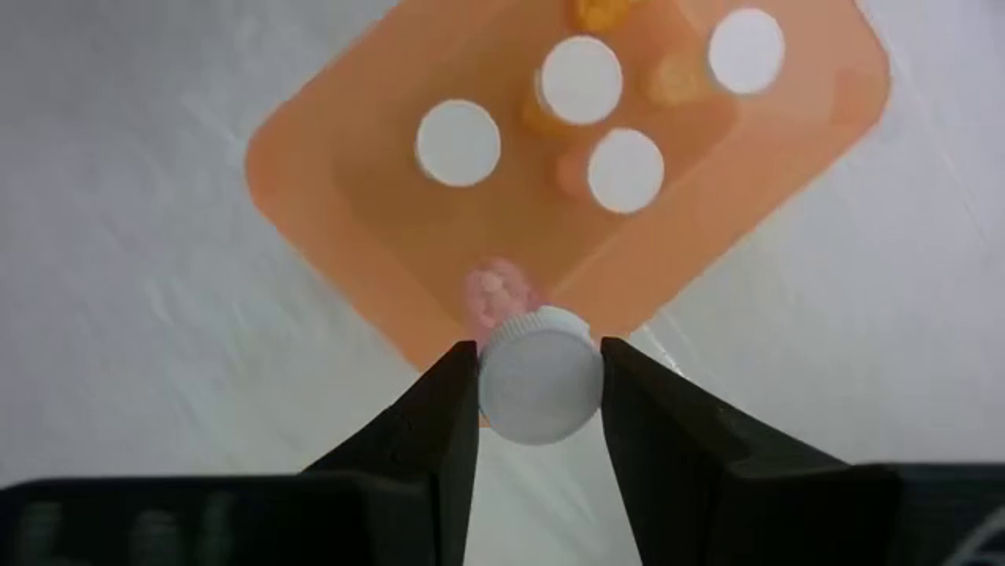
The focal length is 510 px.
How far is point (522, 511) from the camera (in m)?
0.261
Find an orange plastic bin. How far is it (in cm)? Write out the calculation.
Position in the image: (347, 173)
Edges: (248, 184), (806, 184)
Size in pixels = 806 − 248 = 558 px
Real size ≈ 22.0 cm
Depth = focal length × real size ÷ size in pixels = 510 × 22.0 ÷ 558 = 20.1 cm
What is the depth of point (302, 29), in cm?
21.1
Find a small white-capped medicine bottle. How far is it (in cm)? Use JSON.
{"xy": [540, 374], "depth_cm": 10.1}
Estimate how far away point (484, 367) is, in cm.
9.9
